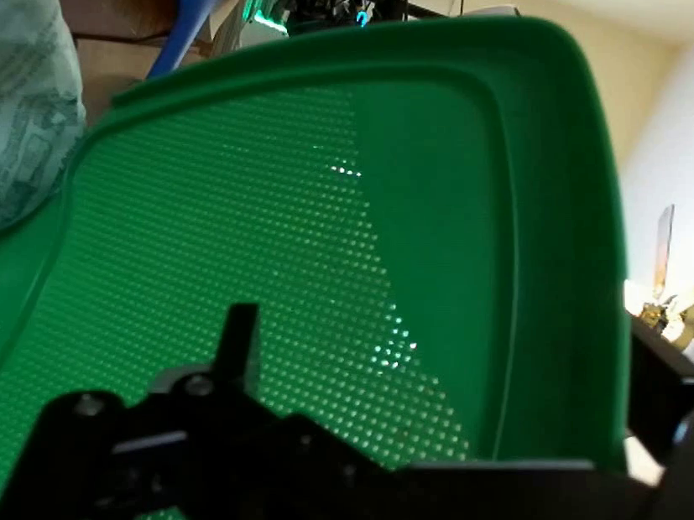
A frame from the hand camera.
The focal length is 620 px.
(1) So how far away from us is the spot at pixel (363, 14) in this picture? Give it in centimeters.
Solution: 150.3
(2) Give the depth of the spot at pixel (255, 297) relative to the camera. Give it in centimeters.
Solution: 19.4
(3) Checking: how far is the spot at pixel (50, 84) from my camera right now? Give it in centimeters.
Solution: 19.7
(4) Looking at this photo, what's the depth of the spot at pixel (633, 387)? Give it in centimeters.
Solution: 14.2
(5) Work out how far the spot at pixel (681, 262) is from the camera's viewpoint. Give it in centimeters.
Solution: 276.5
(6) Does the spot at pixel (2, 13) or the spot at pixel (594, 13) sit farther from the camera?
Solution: spot at pixel (594, 13)
